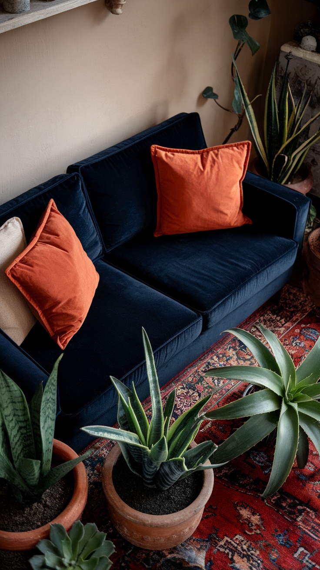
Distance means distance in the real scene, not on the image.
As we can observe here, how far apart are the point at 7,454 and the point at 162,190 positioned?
1.43 metres

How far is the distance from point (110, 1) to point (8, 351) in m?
1.57

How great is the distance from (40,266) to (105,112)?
41.7 inches

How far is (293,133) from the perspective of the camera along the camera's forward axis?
9.35 feet

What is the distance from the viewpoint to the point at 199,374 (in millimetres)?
2424

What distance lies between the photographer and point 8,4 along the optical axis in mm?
1835

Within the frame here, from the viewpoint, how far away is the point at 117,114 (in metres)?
2.66

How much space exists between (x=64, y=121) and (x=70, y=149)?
0.14 m

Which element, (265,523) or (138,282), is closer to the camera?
(265,523)

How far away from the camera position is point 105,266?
2.41 metres

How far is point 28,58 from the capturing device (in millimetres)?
2141

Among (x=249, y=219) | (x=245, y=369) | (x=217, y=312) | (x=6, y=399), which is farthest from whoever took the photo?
(x=249, y=219)

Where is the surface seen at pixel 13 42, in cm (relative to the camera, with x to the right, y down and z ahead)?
(-58, -95, 206)

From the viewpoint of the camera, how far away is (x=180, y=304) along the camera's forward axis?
223 cm

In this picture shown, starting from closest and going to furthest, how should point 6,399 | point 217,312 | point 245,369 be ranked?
point 6,399
point 245,369
point 217,312

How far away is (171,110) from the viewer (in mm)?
2951

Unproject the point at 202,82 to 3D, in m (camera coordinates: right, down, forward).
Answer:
(0.24, -1.16, 3.02)

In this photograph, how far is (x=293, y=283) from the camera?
9.72 feet

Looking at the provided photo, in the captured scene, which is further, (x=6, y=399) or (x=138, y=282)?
(x=138, y=282)

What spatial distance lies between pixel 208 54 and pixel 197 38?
14cm

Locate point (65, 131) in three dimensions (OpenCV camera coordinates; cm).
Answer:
(-44, -72, 245)

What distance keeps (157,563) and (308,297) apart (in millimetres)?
1623

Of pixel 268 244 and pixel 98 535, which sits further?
pixel 268 244
